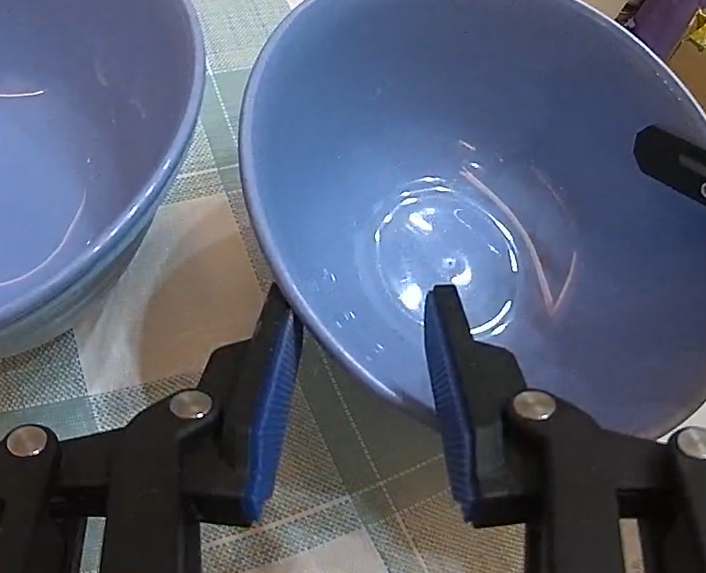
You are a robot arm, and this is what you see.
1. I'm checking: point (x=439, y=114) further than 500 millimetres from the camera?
no
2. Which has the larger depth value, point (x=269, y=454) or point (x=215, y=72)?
point (x=215, y=72)
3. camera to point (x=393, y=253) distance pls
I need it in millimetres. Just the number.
201
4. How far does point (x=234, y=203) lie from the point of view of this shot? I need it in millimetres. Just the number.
238
